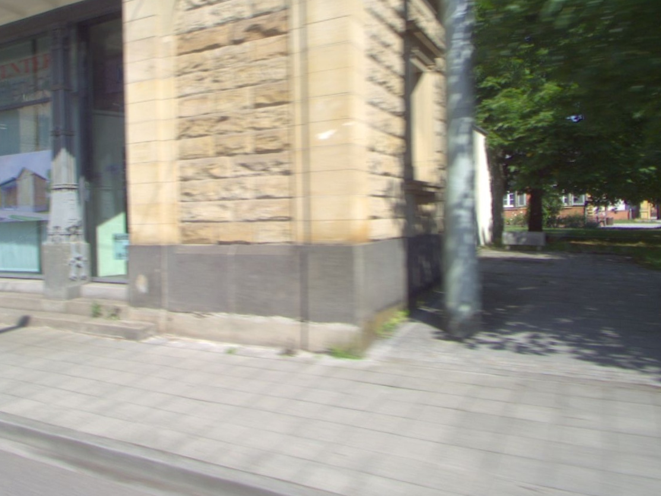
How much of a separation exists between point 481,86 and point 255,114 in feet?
11.5

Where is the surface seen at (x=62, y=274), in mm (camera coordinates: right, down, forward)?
(-3837, 367, 7918)

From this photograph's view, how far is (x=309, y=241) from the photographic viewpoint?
613 cm

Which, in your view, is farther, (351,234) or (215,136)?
(351,234)

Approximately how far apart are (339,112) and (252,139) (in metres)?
1.28

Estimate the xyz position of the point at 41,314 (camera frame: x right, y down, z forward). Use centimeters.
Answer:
(-374, 84, 714)

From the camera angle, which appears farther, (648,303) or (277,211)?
(648,303)

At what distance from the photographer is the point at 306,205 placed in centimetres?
599

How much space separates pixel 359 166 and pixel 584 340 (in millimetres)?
3106

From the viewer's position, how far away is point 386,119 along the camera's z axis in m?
8.74

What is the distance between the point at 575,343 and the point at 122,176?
5246 millimetres

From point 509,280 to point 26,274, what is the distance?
7.44 metres

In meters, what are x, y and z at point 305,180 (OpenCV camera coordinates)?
(-0.27, -0.67, 6.02)

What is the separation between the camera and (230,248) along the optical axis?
20.8 feet

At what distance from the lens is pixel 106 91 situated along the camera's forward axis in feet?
22.6

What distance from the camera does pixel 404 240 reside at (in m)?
6.65

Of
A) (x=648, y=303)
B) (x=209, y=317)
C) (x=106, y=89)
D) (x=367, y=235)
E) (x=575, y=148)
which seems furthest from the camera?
(x=575, y=148)

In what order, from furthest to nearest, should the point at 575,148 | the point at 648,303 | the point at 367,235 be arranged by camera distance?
1. the point at 575,148
2. the point at 648,303
3. the point at 367,235

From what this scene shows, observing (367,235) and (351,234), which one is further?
(367,235)

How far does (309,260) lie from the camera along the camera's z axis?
5.98 metres

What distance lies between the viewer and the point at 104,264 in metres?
6.97

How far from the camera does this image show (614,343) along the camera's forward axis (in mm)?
6242

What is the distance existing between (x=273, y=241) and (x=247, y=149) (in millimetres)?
1007
